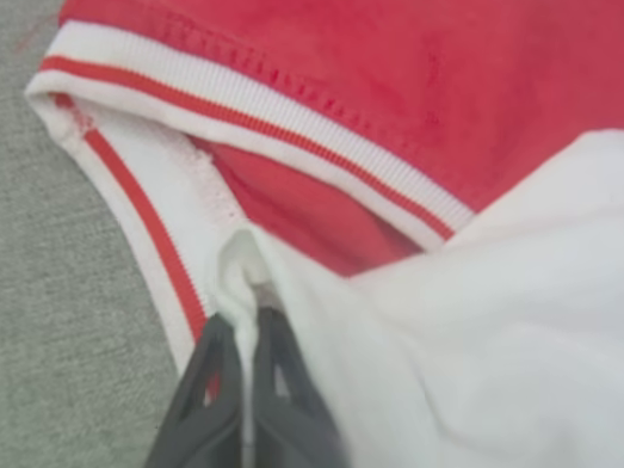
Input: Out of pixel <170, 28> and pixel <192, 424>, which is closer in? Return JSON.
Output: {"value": "pixel <192, 424>"}
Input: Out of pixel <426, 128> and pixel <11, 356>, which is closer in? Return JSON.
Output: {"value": "pixel <11, 356>"}
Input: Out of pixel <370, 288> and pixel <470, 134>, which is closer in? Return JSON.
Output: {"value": "pixel <370, 288>"}
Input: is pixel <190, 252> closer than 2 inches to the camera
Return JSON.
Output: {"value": false}
